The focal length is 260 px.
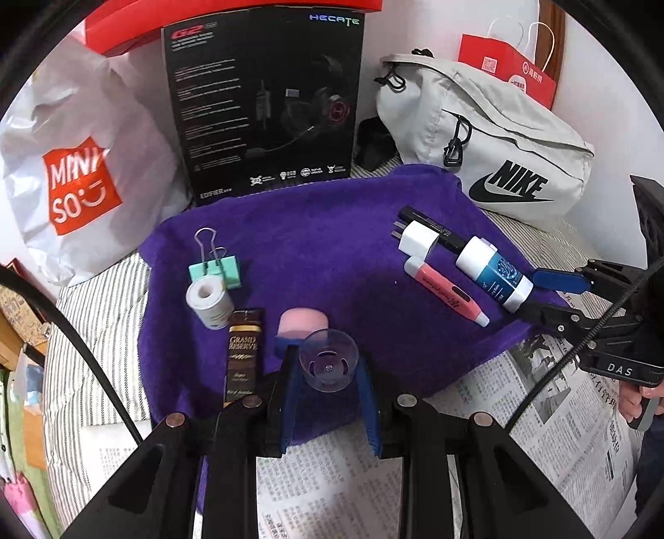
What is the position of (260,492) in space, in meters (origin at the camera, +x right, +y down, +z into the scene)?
(-0.042, 0.127, 0.116)

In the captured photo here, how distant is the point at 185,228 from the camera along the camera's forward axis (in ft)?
0.699

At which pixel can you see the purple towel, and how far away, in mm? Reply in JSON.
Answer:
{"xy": [324, 249], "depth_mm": 233}

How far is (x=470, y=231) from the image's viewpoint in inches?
9.90

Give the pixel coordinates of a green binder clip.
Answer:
(216, 270)

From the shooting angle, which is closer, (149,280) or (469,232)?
(149,280)

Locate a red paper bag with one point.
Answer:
(506, 66)

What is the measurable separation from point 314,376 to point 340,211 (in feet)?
0.632

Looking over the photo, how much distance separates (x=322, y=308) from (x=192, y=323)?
10.4cm

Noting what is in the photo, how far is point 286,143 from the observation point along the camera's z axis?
10.20 inches

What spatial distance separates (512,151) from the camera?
0.225 metres

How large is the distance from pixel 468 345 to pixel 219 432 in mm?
184

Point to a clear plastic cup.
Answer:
(328, 365)

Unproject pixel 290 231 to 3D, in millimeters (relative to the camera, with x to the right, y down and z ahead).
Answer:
(-37, -56, 247)

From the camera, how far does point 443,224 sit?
0.874 ft

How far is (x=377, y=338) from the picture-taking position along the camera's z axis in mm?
181

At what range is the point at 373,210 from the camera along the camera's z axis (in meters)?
0.268

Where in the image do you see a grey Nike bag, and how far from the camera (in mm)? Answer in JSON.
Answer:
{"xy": [498, 141], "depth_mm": 226}

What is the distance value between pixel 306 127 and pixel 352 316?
219mm

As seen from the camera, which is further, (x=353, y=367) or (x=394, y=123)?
(x=394, y=123)

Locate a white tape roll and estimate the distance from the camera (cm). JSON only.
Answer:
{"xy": [208, 301], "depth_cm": 16.0}

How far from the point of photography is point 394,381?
89mm

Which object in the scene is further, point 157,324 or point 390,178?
point 390,178
